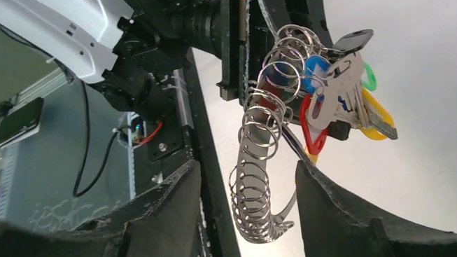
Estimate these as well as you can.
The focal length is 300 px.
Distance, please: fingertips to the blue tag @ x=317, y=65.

82mm

